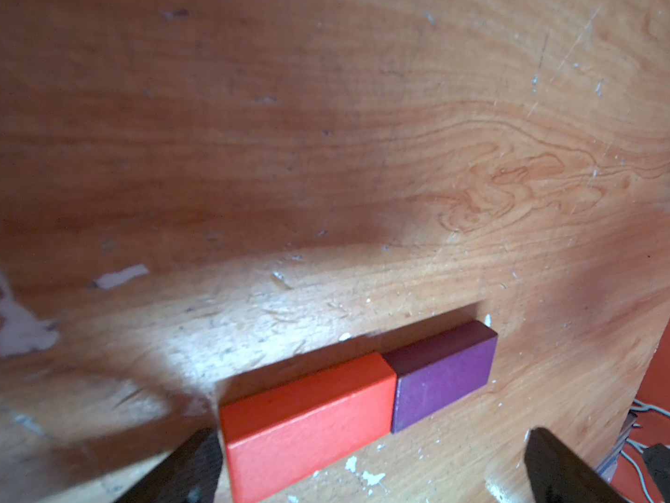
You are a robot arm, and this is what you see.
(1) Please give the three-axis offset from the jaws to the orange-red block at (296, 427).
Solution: 2.4 cm to the left, 0.0 cm up, 0.5 cm forward
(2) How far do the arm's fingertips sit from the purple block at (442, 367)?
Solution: 4.9 cm
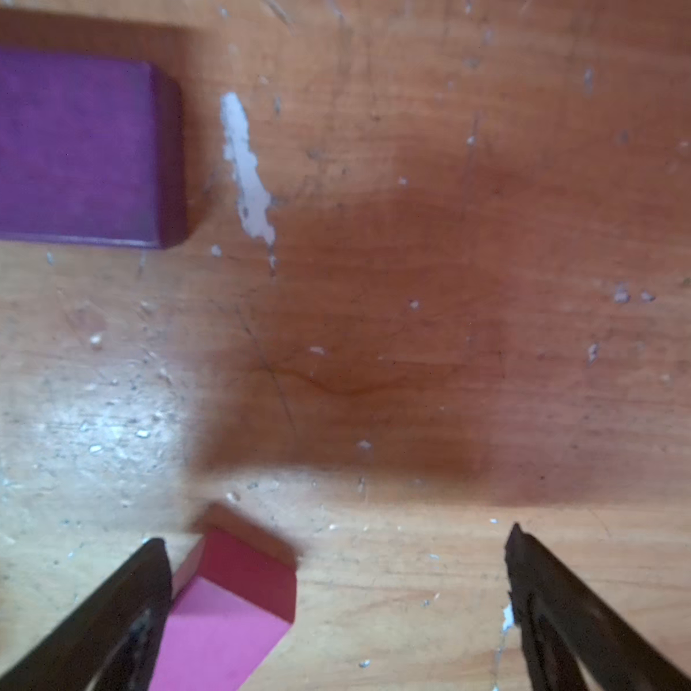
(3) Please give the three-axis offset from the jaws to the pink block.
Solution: 2.8 cm to the left, 1.3 cm down, 0.6 cm back
